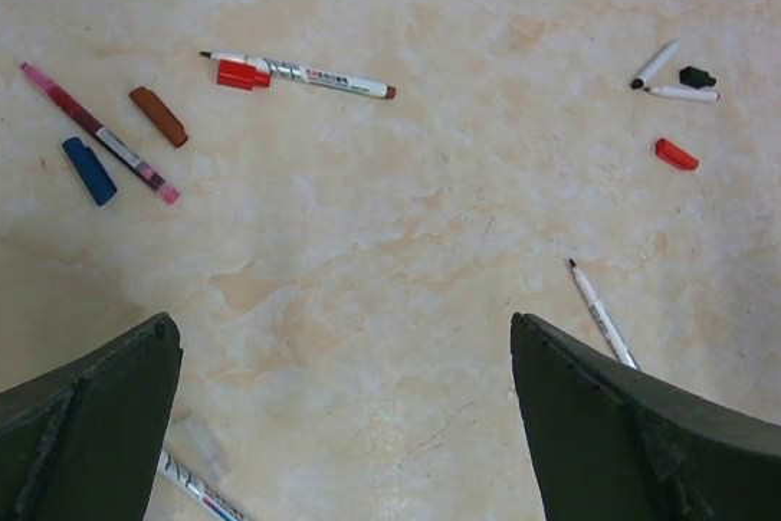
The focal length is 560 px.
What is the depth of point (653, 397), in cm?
8.9
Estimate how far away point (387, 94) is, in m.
0.398
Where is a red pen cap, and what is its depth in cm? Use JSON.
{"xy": [238, 75], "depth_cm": 36.0}
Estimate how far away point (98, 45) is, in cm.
34.4
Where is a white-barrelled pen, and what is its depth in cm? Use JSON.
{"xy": [588, 292], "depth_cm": 42.7}
